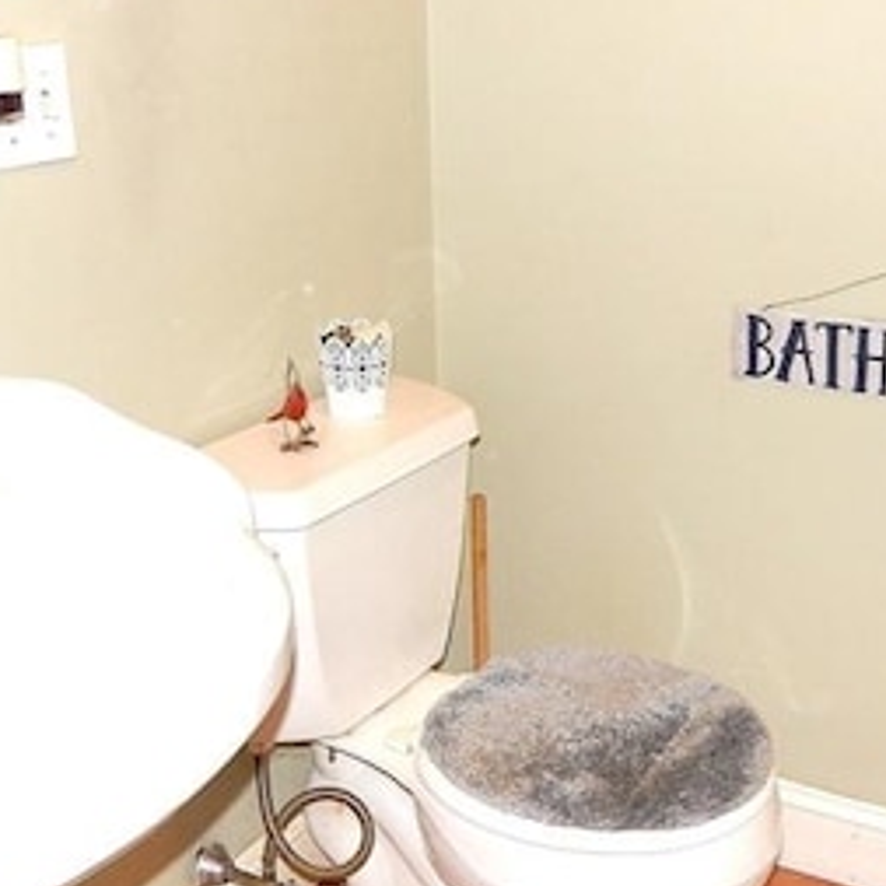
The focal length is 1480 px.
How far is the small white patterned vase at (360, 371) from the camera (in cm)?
182.5
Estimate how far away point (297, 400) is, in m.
1.780
